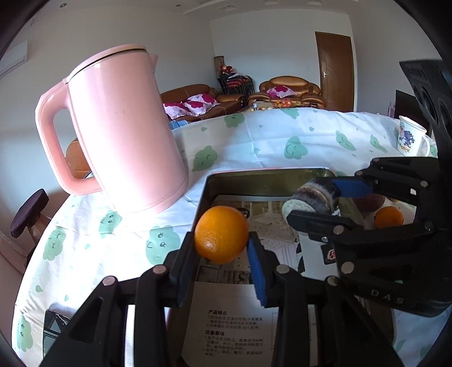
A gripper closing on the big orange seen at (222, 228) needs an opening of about 3.4 cm.
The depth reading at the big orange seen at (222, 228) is 10.2 cm.
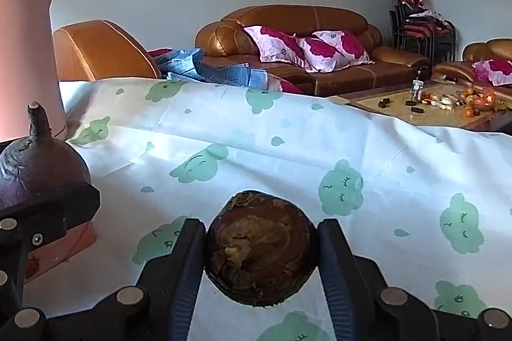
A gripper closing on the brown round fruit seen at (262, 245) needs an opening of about 3.6 cm.
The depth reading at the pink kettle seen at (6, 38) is 31.7 cm.
